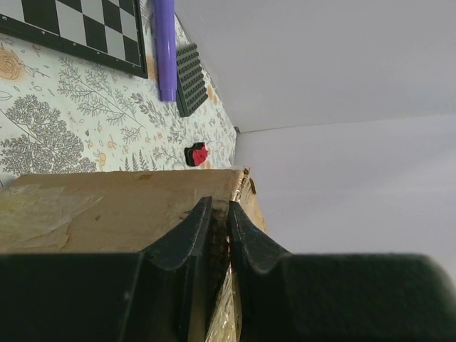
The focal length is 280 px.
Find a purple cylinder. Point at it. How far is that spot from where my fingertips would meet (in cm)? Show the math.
Where the fingertips would meet: pixel (219, 207), depth ≈ 14.9 cm
Purple cylinder: pixel (165, 33), depth ≈ 48.1 cm
Ahead = object depth - fingertip depth = 48.1 - 14.9 = 33.2 cm
Right of the fingertips ≈ -9.7 cm
Down from the fingertips ≈ -26.0 cm
Straight-line distance = √(ahead² + right² + down²) = √(33.2² + (-9.7)² + (-26.0)²) = 43.3 cm
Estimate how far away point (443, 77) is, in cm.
70.4
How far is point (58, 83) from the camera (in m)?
0.302
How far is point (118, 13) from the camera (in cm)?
37.3
